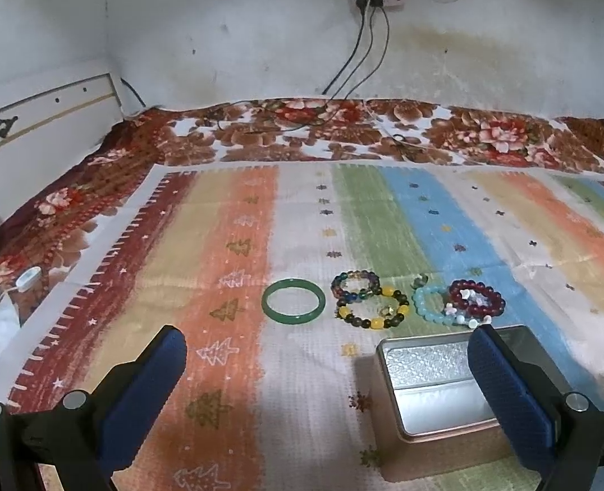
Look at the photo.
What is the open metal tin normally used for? It is used for storing small items.
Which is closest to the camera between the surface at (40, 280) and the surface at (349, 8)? The surface at (40, 280).
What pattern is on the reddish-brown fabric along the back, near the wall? A floral pattern
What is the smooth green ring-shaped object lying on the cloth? A bangle
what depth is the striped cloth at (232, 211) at 59.8 cm.
